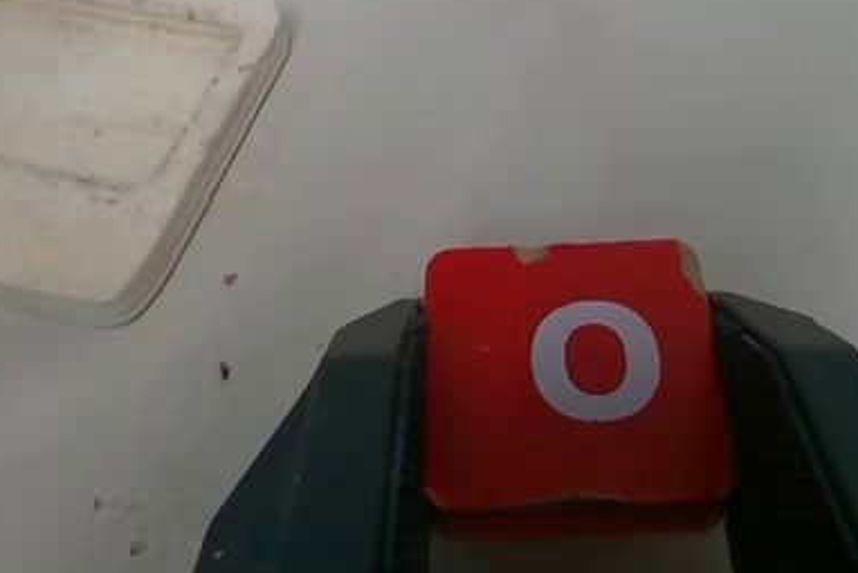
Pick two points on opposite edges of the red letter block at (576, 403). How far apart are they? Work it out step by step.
Real size ≈ 2.9 cm
Edges: (570, 244), (581, 530)
Apparent size = √((581 - 570)² + (530 - 244)²) = 286 px
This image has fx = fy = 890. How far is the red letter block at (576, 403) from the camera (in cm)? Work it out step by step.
Depth = focal length · real size / apparent size = 890 · 2.9 / 286 = 9.0 cm
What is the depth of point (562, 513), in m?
0.08
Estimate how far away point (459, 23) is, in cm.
14.2
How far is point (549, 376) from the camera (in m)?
0.09
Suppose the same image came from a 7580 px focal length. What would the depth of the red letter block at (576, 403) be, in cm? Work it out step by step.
Depth = focal length · real size / apparent size = 7580 · 2.9 / 286 = 76.9 cm
